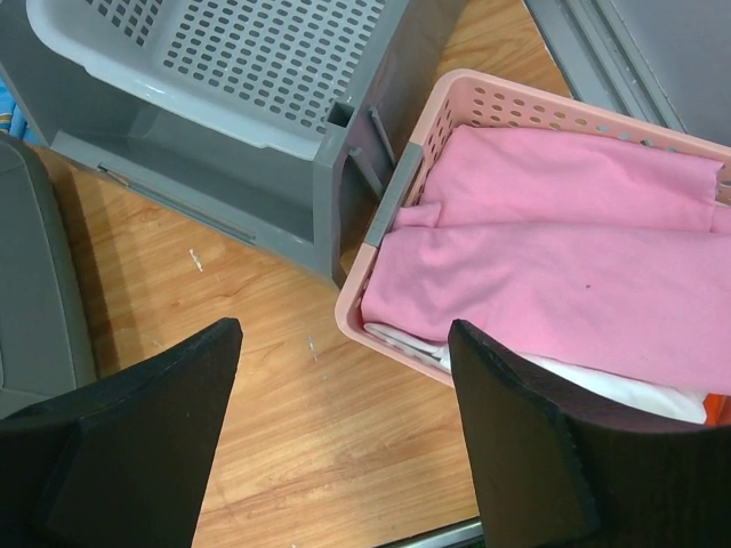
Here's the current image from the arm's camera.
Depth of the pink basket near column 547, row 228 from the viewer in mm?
~301 millimeters.
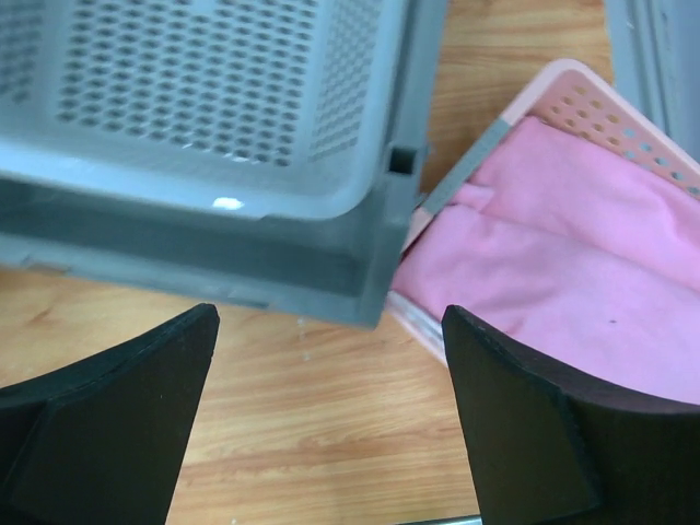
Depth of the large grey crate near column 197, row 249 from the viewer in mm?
~320 millimeters.
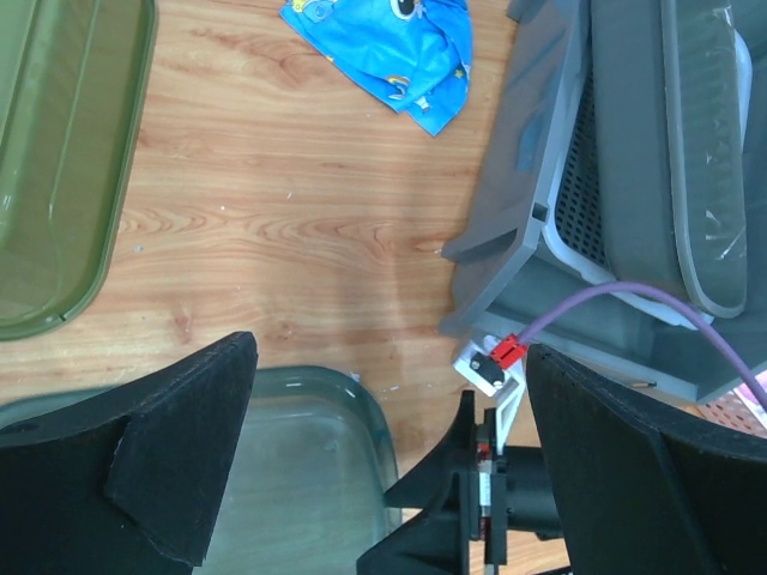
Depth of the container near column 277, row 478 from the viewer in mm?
~431 millimeters.
